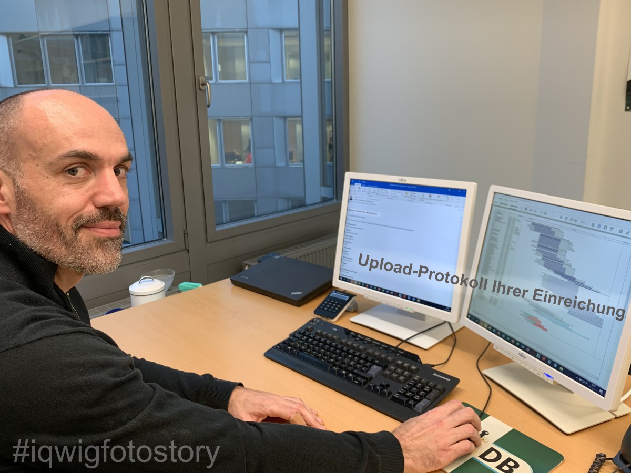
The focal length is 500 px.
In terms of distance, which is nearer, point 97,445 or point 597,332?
point 97,445

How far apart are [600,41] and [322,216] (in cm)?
167

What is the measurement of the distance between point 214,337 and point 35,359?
0.78 meters

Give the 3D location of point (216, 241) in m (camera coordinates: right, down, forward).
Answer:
(-0.50, 0.03, 2.50)

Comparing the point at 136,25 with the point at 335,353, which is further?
the point at 136,25

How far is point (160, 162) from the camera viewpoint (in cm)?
225

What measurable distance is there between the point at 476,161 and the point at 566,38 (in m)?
0.67

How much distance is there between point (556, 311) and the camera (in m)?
1.05

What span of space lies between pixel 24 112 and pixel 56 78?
3.85 ft

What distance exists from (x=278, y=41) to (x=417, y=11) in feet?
2.49

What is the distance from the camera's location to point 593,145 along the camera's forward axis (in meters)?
2.04

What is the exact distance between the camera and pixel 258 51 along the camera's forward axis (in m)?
2.65

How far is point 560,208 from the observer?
3.47 feet

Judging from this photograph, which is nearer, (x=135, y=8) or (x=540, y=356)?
(x=540, y=356)

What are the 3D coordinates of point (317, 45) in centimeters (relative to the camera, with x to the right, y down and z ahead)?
(1, -114, 295)

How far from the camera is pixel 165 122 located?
2.18 meters

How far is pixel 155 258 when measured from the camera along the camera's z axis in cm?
224

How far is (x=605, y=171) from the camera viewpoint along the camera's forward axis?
2070 millimetres

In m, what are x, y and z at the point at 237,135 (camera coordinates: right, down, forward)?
(-0.41, -0.53, 2.62)

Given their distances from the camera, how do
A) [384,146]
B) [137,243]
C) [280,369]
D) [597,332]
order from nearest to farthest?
[597,332] < [280,369] < [137,243] < [384,146]

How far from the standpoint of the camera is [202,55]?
228cm

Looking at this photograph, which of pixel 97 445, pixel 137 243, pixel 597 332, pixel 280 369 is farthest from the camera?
pixel 137 243

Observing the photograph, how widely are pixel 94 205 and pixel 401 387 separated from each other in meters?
0.77
